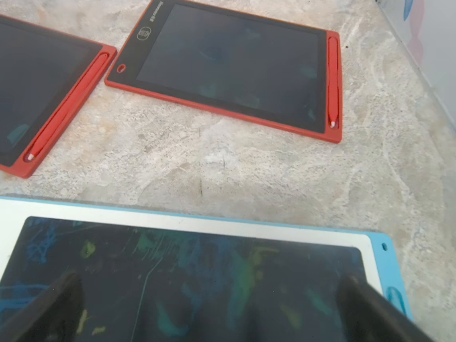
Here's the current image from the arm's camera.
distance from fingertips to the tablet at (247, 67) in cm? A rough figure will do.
Approx. 22 cm.

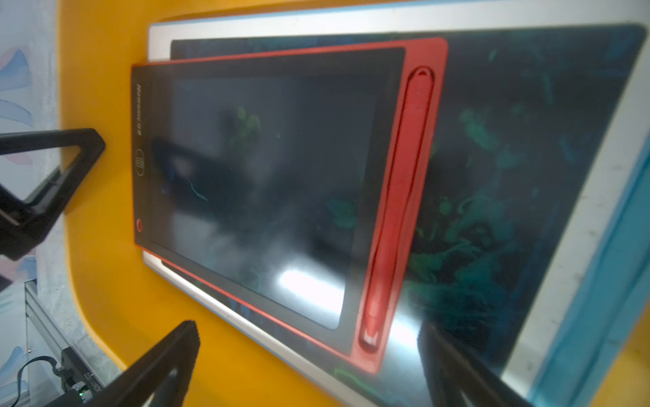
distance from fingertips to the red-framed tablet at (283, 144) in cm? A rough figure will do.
Approx. 9 cm.

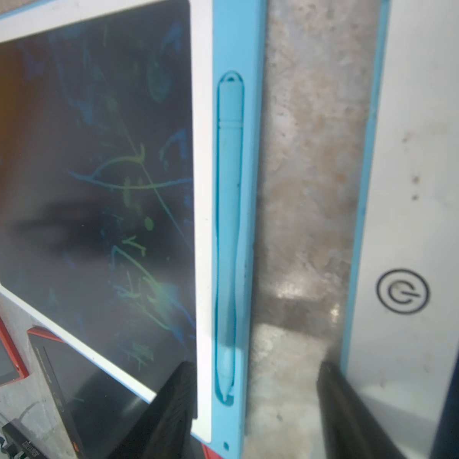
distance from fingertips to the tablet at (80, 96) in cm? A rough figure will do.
Approx. 13 cm.

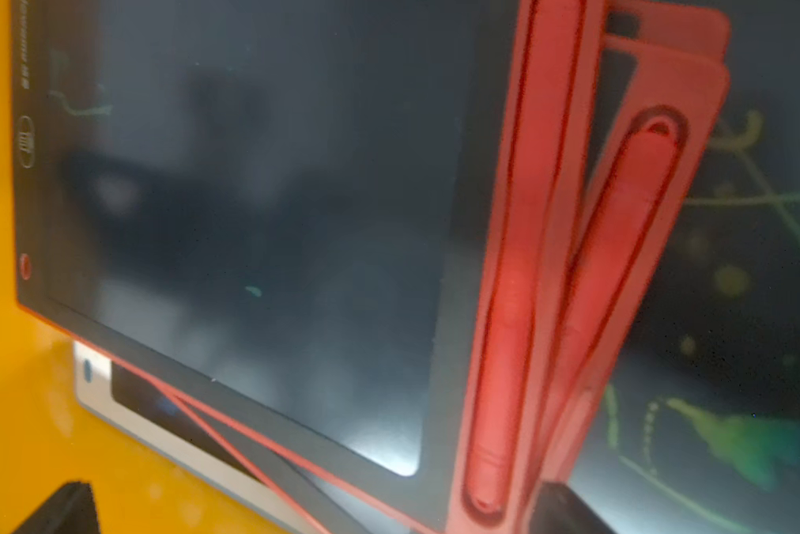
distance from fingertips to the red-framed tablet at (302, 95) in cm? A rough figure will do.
Approx. 9 cm.

